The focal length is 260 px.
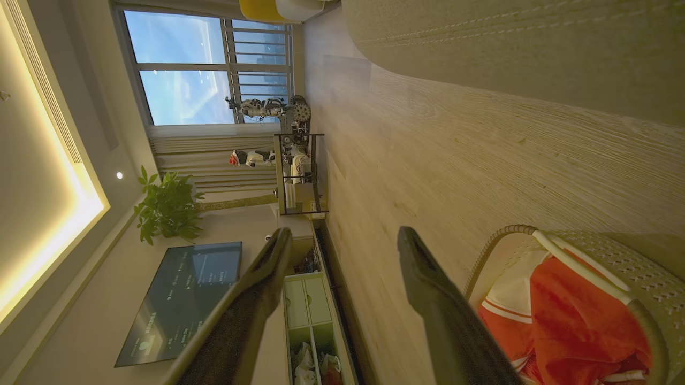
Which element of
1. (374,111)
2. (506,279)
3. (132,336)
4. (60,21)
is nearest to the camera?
(506,279)

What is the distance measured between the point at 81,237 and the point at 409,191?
3288mm

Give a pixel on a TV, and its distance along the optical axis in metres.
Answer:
[182, 299], 2.307 metres

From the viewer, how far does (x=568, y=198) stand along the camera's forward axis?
43.4 cm

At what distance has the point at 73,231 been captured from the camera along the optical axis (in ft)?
8.510

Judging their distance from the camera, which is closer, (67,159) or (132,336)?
(132,336)

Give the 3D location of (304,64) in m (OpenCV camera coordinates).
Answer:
(-0.465, -1.599, 3.311)

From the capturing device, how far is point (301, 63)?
3426 millimetres

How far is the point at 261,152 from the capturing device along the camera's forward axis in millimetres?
3472

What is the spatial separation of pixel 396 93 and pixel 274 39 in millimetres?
3110

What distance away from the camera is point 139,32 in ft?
10.097

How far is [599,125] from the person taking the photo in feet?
1.243

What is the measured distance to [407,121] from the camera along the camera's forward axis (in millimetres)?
942

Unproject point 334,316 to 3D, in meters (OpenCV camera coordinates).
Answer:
(-0.050, 0.824, 1.786)

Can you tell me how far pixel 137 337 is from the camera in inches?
79.70

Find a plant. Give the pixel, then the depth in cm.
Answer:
(168, 205), 314.4 cm

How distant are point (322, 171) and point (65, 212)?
259.8 centimetres

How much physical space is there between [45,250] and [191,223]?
1266 mm

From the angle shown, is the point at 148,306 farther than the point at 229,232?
No
